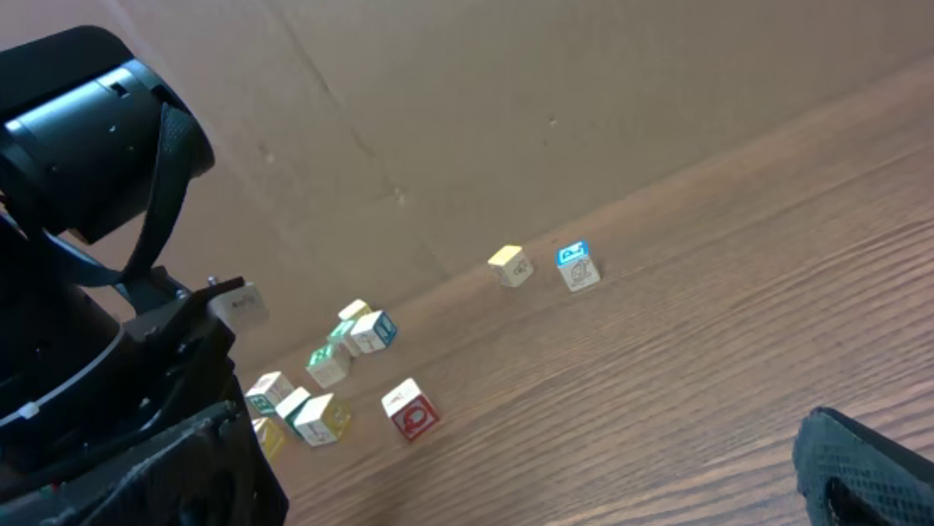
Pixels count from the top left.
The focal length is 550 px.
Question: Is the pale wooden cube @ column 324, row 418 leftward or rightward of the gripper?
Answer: left

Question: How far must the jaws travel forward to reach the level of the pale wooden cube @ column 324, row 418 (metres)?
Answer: about 0.286 m

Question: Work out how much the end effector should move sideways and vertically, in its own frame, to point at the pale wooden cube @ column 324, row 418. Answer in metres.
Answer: 0.183 m to the left; 0.268 m down

